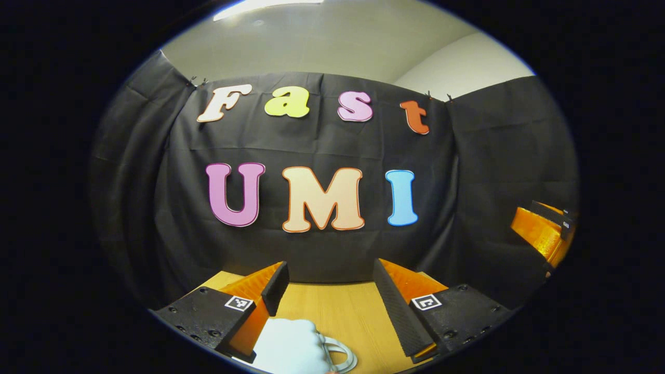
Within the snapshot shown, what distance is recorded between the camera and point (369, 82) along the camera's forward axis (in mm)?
789

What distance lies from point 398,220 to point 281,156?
23.95 inches

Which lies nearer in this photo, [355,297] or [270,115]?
[355,297]

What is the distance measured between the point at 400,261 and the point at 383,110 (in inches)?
34.79

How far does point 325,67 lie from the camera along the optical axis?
1.56 meters

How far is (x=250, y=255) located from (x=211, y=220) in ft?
0.84

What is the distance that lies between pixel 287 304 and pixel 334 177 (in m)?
0.63

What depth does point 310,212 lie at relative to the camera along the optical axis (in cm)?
67.5

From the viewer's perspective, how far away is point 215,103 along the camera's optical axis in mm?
638

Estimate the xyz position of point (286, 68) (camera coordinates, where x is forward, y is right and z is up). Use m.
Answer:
(1.541, -0.599, 1.820)

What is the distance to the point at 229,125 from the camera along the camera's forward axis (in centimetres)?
64.3

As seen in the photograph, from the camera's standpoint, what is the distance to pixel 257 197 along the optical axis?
637 mm

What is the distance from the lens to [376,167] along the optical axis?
2.461 feet

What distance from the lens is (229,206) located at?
0.63 metres

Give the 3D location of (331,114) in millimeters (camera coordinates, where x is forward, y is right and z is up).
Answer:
(745, -1, 430)

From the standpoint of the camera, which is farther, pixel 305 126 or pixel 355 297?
pixel 305 126

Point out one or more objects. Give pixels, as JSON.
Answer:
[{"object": "looped handle", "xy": [353, 357]}]
